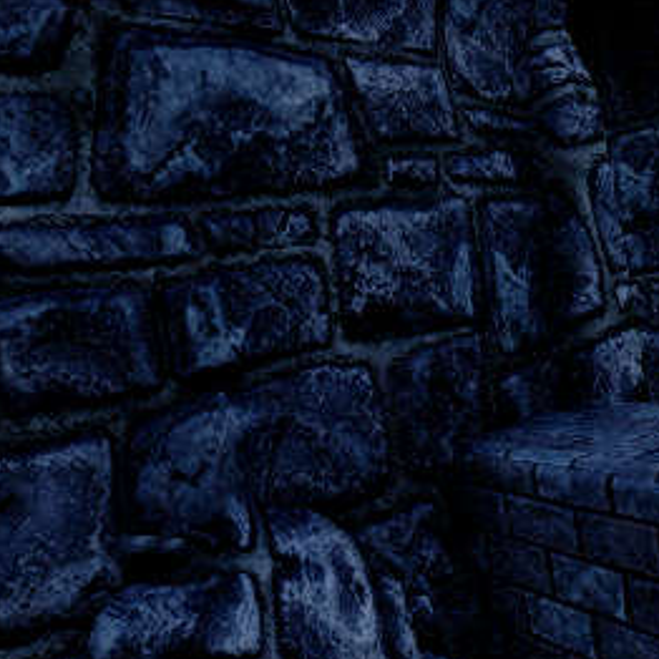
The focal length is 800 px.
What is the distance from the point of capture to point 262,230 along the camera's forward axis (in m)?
2.95

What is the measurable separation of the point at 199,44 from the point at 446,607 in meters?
2.44

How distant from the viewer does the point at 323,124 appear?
320cm

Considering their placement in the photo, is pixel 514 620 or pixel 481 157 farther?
pixel 481 157

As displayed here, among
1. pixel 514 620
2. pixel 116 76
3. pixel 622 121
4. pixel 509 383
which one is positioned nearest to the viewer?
pixel 116 76

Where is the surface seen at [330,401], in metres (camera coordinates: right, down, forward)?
(0.00, 0.27, 3.10)

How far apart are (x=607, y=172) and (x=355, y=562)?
2.49 m

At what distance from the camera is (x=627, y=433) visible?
3.17 metres

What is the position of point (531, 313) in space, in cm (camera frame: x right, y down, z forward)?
(100, -9, 400)

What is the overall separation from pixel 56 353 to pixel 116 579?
28.1 inches

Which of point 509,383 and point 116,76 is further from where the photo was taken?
point 509,383

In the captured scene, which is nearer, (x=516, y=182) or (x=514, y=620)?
(x=514, y=620)

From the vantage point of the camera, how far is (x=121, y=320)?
2554mm

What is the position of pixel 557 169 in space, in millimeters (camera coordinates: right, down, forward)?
(1159, -823, 4097)

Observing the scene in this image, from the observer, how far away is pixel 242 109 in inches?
116

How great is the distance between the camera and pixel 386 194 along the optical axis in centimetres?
340

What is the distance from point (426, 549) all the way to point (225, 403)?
3.78ft

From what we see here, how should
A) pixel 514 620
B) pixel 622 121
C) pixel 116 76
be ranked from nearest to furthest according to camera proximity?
pixel 116 76 → pixel 514 620 → pixel 622 121

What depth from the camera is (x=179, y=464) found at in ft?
8.69

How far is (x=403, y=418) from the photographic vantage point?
3.35m

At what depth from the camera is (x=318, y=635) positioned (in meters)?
2.60

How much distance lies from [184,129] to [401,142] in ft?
3.60

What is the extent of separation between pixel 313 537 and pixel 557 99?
8.45 feet
